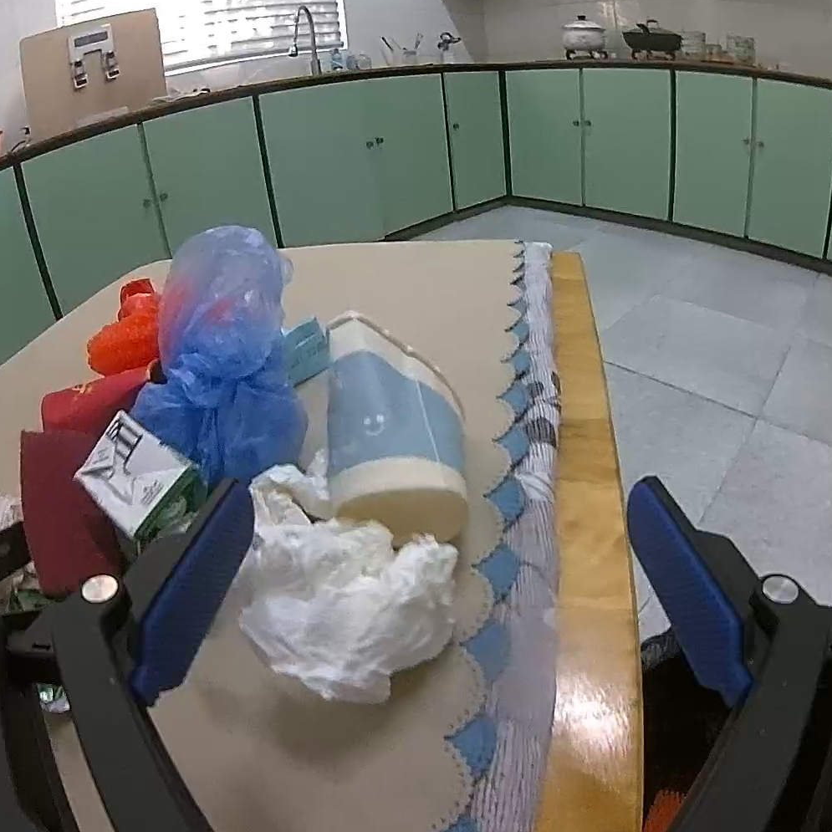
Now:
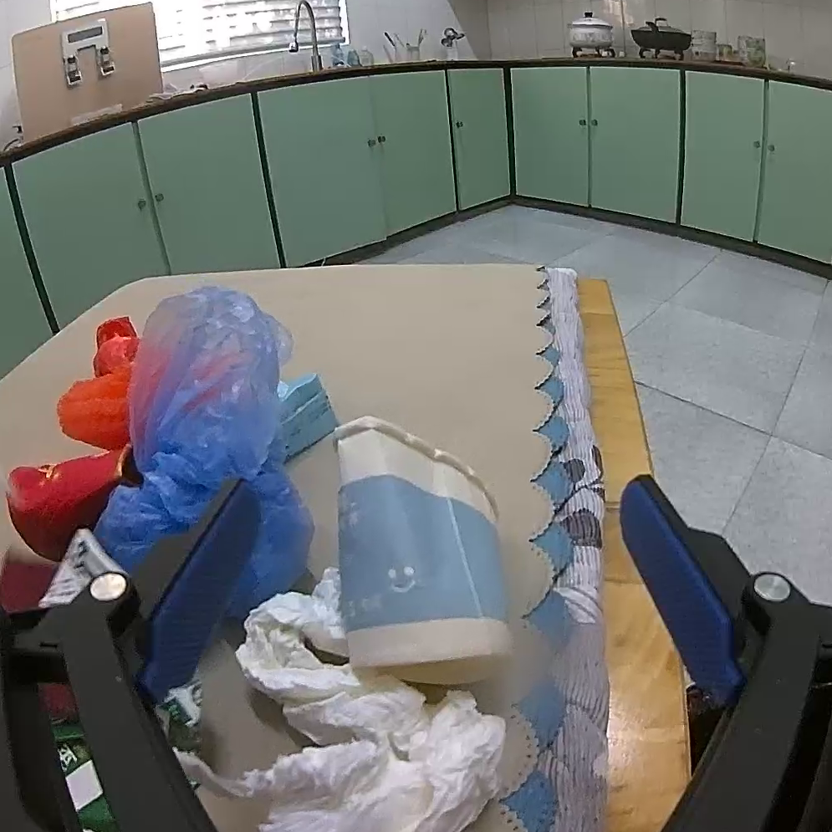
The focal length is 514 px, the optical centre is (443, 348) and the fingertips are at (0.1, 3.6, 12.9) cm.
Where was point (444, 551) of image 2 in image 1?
[410, 412]
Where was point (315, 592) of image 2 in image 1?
[308, 471]
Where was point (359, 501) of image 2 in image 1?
[343, 371]
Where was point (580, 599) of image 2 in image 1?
[534, 482]
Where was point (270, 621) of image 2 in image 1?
[268, 484]
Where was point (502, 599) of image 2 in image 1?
[460, 463]
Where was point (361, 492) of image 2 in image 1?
[344, 364]
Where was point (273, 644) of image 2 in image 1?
[270, 504]
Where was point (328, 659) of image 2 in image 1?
[315, 519]
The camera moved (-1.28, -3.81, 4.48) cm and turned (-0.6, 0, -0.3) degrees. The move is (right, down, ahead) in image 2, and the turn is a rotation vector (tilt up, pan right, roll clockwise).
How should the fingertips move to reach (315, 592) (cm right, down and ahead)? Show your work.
Match in image 1: (308, 471)
Lens distortion: too large to triangulate
Depth by eye ≈ 16.6 cm
Right of the camera ≈ -4.6 cm
Down from the camera ≈ 8.8 cm
Offset = (right, down, depth) - fingertips = (-4.6, 8.8, 16.6) - (0.1, 3.6, 12.9) = (-4.7, 5.2, 3.7) cm
If I closed now, would that point be between the fingertips? no
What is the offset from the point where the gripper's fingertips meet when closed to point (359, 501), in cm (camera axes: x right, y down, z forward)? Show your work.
Match in image 1: (343, 371)
Lens distortion: small
Without the rotation = (343, 371) rotated by (0.6, 0, 0.3) degrees = (343, 365)
Parallax in y = 365 - 501 = -136 px
Pixels from centre = 365 - 348 = 17 px
Depth = (focal length × move down - pixels from centre × move ahead) / parallax = (514 × (-3.81) - 17 × 4.48) / (-136) = (-1958.34 - 76.16) / (-136) = -2034.5 / (-136) = 15.0 cm
Right of the camera ≈ -2.5 cm
Down from the camera ≈ 4.7 cm
Offset = (right, down, depth) - fingertips = (-2.5, 4.7, 15.0) - (0.1, 3.6, 12.9) = (-2.6, 1.1, 2.1) cm
If I closed now, would that point be between the fingertips? no
